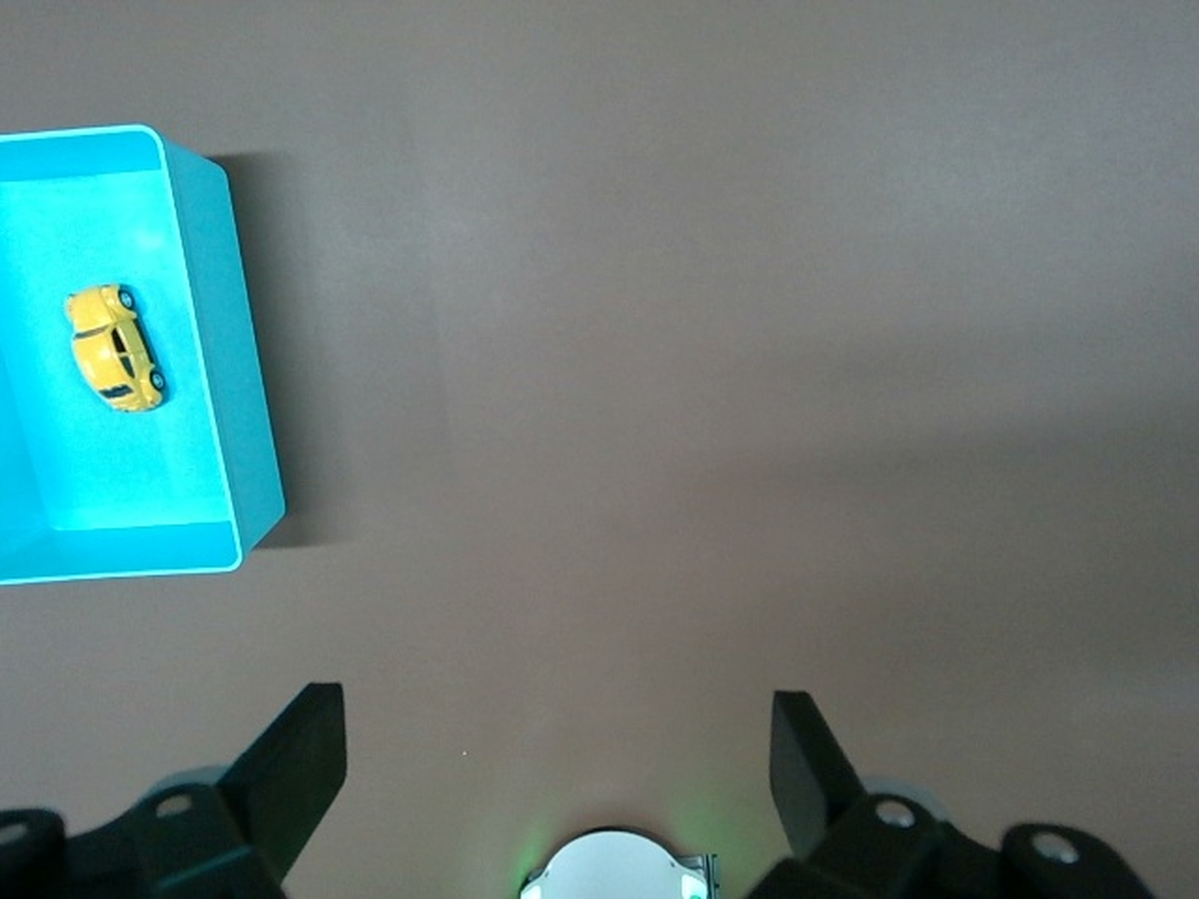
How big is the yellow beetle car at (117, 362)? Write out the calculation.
Actual span ≈ 10.2 cm
Edge pixels: (89, 289), (136, 410)
Apparent span = √((136 - 89)² + (410 - 289)²) = 130 px
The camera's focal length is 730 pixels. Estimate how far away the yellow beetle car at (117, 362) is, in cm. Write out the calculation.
Distance from the camera = focal length · actual span / apparent span = 730 · 10.2 / 130 = 57.3 cm
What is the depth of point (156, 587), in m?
0.667
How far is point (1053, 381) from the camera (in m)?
0.616
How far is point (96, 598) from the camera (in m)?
0.670
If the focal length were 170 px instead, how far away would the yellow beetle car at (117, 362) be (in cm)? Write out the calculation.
Distance from the camera = focal length · actual span / apparent span = 170 · 10.2 / 130 = 13.3 cm
